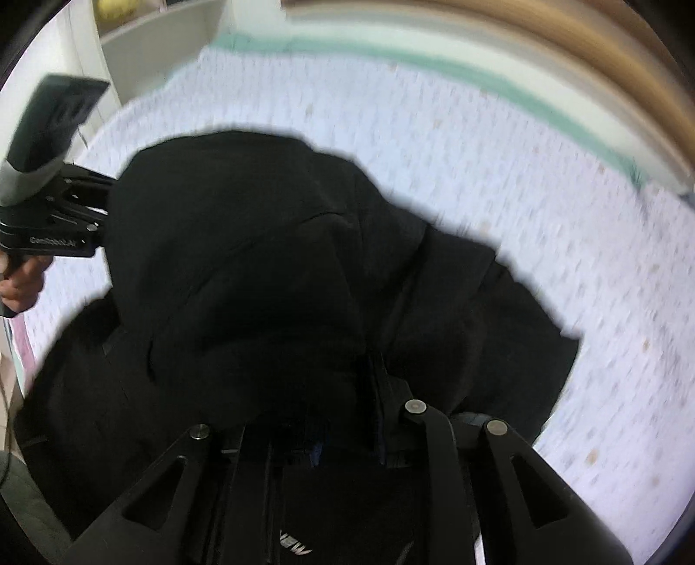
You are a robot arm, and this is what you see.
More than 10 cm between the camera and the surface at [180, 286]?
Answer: yes
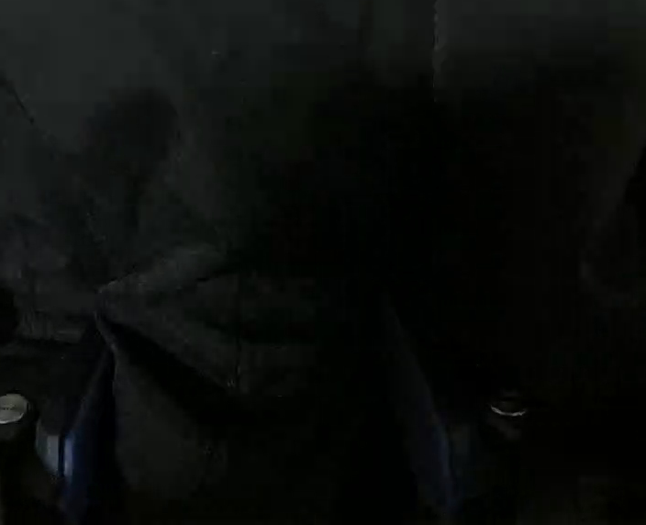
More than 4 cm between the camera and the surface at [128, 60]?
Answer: yes
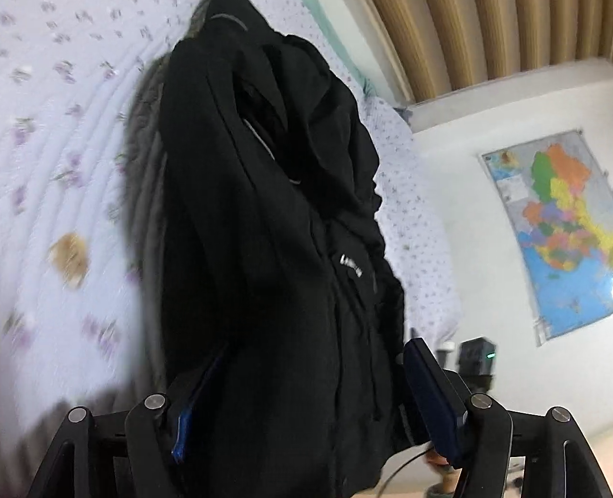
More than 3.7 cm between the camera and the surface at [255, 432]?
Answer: yes
